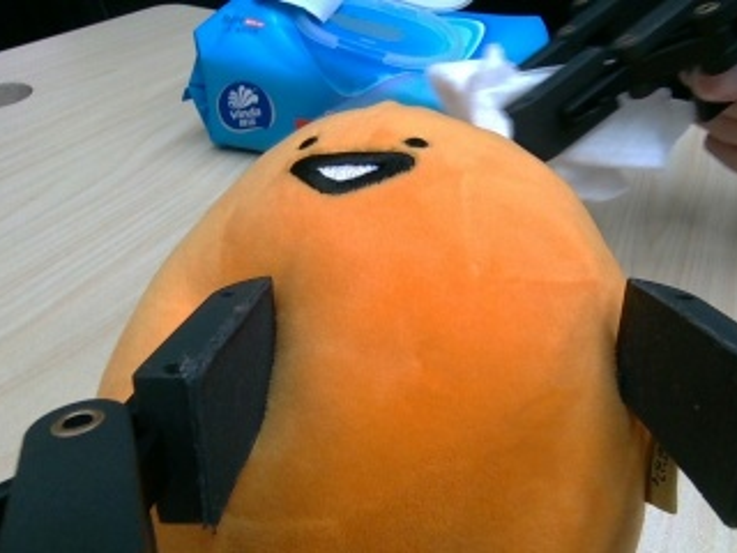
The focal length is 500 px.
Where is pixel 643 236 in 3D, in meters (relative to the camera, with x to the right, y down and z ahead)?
(0.141, -0.021, 0.246)

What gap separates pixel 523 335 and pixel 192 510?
0.056 m

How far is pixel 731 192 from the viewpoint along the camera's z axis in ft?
0.902

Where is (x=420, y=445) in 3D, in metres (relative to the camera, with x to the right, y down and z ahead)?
(0.008, 0.027, 0.080)

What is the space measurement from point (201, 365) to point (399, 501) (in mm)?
38

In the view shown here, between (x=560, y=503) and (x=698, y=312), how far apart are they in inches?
1.49

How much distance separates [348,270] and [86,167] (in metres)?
0.276

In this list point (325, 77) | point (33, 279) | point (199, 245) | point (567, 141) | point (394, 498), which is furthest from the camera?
point (325, 77)

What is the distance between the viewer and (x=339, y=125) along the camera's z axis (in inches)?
4.58

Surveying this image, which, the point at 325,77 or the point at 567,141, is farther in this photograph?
the point at 325,77

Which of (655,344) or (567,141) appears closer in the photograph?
(655,344)

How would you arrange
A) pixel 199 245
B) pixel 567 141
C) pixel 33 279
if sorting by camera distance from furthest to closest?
pixel 33 279 → pixel 567 141 → pixel 199 245

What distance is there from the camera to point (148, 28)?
494 mm

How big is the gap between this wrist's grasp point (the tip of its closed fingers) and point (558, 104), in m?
0.092

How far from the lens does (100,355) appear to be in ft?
0.651

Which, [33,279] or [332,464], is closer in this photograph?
[332,464]

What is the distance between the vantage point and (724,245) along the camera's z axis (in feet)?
0.788

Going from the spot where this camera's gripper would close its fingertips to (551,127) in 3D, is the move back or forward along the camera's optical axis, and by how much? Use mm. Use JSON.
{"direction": "forward", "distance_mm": 51}

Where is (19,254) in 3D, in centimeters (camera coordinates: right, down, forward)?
(-16.3, -1.0, 24.5)

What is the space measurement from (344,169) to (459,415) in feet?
0.171

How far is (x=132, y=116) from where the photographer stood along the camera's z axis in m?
0.353

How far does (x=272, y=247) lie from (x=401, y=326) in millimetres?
30

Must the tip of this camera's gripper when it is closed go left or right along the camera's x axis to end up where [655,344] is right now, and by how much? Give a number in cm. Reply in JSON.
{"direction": "right", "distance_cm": 3.1}

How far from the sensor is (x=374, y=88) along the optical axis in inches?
10.03

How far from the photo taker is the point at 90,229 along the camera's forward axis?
10.17 inches

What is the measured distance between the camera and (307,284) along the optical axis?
0.298 ft

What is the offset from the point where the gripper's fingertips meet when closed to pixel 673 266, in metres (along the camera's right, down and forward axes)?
(0.129, -0.013, 0.117)
